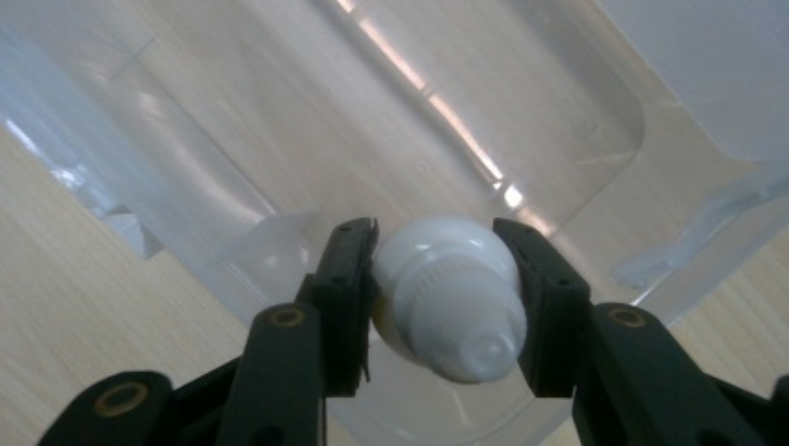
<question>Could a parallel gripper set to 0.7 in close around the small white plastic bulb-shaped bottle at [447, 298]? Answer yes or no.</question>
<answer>no</answer>
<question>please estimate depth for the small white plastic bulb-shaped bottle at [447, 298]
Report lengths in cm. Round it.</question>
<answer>~7 cm</answer>
